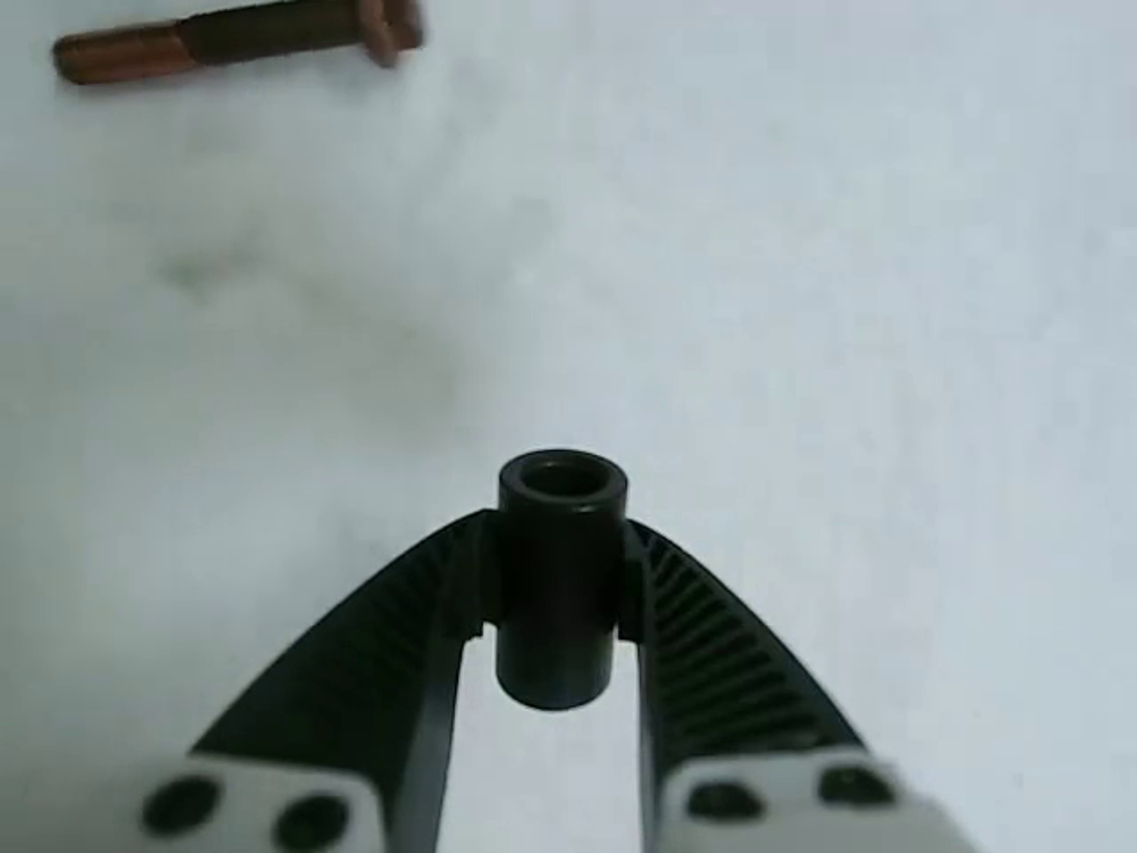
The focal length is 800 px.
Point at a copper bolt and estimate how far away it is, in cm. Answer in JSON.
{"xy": [246, 34], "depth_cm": 16.2}
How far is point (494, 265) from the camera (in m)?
0.177
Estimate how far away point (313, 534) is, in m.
0.179
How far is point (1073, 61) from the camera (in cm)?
17.7
